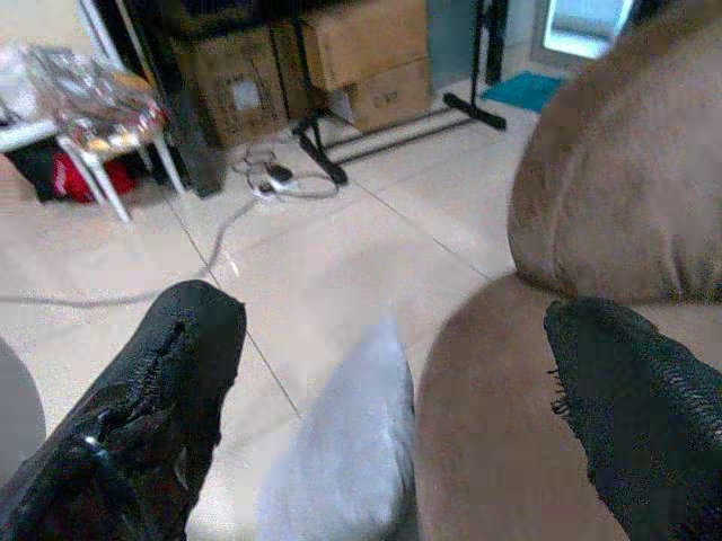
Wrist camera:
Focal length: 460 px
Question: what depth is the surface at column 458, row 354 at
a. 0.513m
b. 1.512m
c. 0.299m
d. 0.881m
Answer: a

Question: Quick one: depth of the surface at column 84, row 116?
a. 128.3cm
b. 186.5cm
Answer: a

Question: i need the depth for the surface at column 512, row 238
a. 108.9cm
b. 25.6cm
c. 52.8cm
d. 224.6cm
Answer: c

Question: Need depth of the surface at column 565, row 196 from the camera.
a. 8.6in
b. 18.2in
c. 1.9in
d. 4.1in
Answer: b

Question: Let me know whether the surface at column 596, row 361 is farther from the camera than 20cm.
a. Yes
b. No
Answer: b

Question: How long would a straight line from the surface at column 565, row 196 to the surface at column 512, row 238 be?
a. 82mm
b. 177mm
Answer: a

